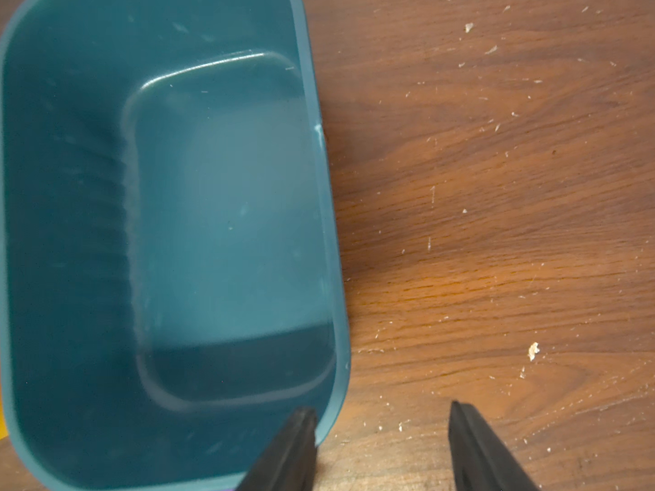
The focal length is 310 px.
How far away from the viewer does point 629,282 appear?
0.17m

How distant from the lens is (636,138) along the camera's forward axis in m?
0.17

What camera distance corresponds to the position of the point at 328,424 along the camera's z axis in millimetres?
126

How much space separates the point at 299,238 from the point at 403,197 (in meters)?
0.07

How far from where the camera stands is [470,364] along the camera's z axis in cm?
18.0

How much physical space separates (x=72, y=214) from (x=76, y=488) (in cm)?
13.1

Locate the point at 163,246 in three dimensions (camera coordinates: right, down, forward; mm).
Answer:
(-108, 1, 224)

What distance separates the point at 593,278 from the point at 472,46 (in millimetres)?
165

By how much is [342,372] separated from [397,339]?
7.4 cm

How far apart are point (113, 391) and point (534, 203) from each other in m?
0.28

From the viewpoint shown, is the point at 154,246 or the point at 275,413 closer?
the point at 275,413

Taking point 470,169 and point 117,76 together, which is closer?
point 470,169

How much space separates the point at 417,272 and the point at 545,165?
10.6cm

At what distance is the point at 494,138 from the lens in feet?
0.63

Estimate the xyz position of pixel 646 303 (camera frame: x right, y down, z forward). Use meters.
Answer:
(0.196, 0.034, 0.162)

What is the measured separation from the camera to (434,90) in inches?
7.98

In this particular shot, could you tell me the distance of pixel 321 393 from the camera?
18.5 centimetres

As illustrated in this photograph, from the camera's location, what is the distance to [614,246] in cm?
17.0

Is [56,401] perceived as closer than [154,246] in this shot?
Yes

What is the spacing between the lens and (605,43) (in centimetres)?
18.4

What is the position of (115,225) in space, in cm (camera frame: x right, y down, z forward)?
(-13.5, -1.2, 22.0)
